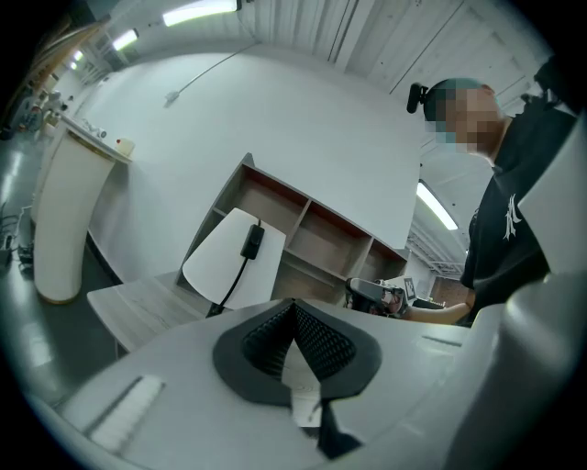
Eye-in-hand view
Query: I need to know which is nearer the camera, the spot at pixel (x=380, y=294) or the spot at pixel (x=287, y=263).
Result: The spot at pixel (x=380, y=294)
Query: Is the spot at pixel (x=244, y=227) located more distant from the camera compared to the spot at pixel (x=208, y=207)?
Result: No
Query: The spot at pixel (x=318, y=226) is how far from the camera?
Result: 64.9 cm
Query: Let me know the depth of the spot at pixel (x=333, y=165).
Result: 69.7 cm
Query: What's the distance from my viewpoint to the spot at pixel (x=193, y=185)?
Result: 59.7 cm
